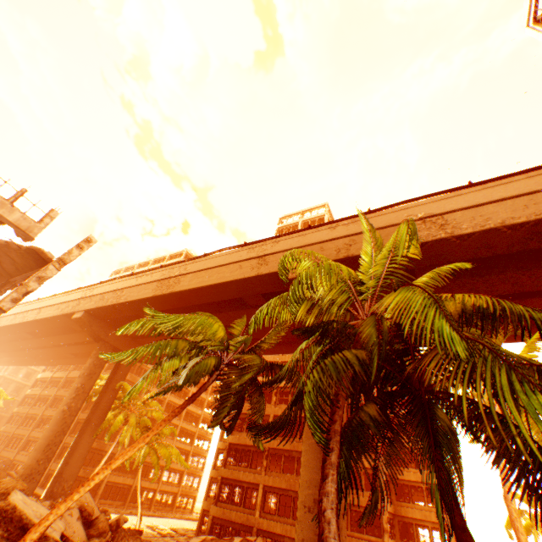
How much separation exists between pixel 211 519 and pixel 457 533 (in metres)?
29.1

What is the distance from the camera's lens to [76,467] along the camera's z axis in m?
24.3

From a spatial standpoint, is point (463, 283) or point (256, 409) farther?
point (463, 283)

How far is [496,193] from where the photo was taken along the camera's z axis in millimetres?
13320

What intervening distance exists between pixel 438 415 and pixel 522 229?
39.4 ft

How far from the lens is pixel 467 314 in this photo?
6.57 metres

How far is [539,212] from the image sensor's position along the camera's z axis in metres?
12.0

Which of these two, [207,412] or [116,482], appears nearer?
[116,482]

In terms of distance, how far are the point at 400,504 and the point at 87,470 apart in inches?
1483

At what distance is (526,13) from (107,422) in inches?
1771

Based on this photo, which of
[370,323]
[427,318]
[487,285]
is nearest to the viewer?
[427,318]

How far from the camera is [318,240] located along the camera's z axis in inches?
673

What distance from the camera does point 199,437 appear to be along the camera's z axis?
56219 millimetres

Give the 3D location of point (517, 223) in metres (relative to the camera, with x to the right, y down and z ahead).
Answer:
(11.13, -2.13, 12.26)

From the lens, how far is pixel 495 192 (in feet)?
43.9

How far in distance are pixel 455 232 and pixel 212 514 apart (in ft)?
103

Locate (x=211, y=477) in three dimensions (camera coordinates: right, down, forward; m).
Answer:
(-7.28, 25.13, 33.03)

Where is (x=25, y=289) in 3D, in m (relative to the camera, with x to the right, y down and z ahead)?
(-12.09, 0.90, 13.37)

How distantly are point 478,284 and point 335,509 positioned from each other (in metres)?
15.9

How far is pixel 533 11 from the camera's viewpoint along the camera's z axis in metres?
15.9

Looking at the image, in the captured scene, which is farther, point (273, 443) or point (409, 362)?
point (273, 443)

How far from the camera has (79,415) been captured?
1553 inches

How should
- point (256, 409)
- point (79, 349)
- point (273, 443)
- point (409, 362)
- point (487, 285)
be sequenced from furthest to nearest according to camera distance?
point (79, 349) → point (273, 443) → point (487, 285) → point (256, 409) → point (409, 362)
